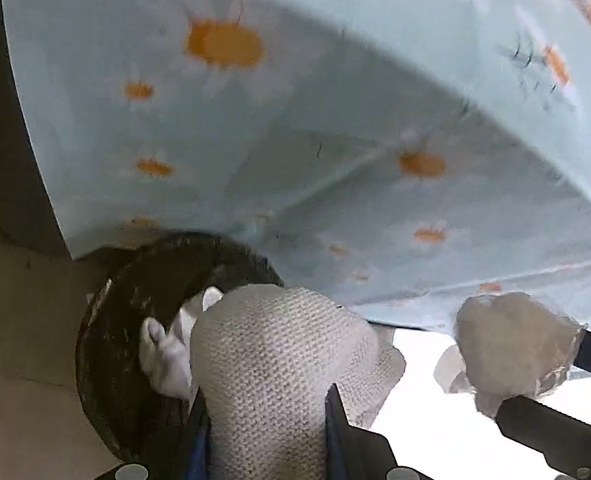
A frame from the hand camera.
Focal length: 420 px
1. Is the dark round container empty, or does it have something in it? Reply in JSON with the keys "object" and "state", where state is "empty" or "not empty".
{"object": "dark round container", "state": "not empty"}
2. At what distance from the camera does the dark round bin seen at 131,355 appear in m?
about 0.468 m
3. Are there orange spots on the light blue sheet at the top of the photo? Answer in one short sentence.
Yes, the light blue sheet has orange spots on it.
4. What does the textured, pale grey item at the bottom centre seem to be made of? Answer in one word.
Fabric
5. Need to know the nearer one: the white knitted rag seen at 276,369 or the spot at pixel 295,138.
the white knitted rag seen at 276,369
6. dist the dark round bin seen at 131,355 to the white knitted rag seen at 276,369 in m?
about 0.430 m
